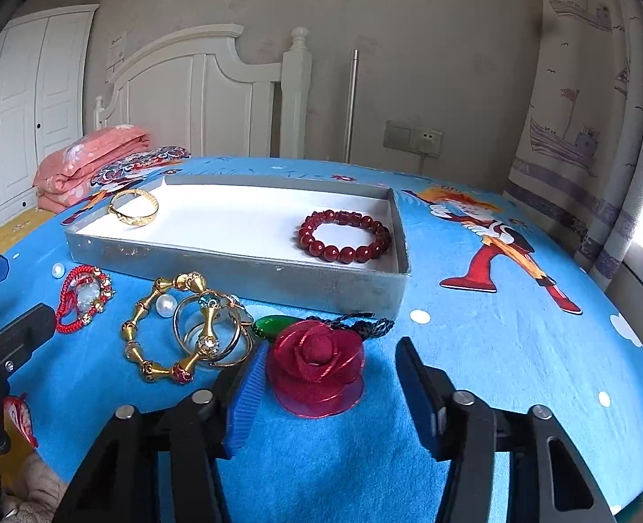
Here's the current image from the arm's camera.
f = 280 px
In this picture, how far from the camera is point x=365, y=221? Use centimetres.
24.8 centimetres
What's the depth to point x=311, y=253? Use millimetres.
208 millimetres
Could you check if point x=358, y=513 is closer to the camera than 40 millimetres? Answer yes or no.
No
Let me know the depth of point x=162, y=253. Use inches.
6.1 inches
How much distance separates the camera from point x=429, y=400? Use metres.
0.070 metres
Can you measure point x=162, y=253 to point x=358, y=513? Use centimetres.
17.1 centimetres
